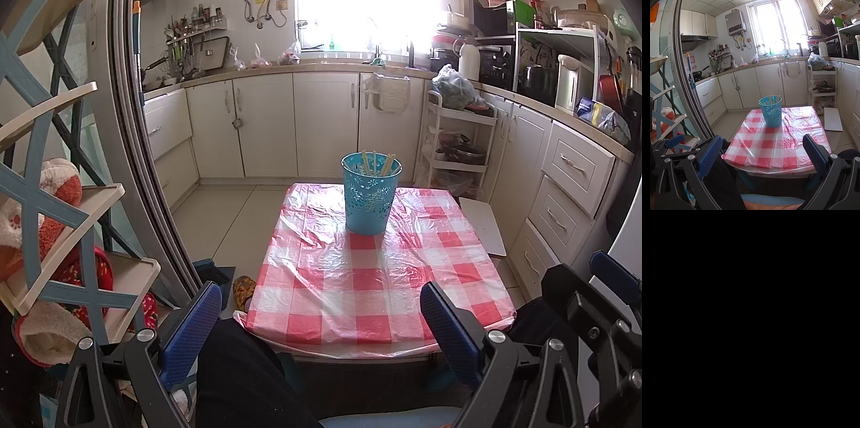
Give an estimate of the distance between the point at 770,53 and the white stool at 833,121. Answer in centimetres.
roughly 164.2 cm

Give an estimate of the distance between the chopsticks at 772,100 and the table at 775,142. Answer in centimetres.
roughly 26.1 cm

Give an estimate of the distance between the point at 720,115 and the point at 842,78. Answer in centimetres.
roughly 196.1 cm

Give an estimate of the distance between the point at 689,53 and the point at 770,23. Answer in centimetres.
roughly 174.7 cm

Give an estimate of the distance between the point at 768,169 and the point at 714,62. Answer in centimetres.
roughly 223.1 cm

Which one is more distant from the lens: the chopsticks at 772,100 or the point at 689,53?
the point at 689,53

